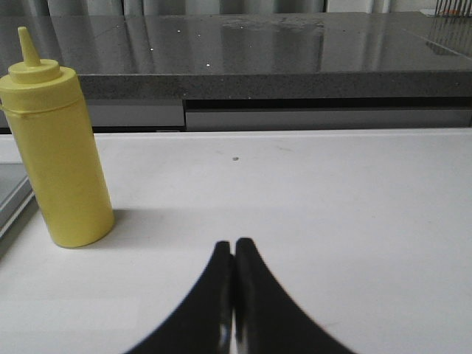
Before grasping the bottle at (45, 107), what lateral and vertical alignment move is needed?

left 5.9 inches, up 0.6 inches

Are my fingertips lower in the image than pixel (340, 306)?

no

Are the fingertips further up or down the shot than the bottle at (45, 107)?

down

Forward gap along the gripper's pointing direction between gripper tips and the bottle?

approx. 7.1 inches

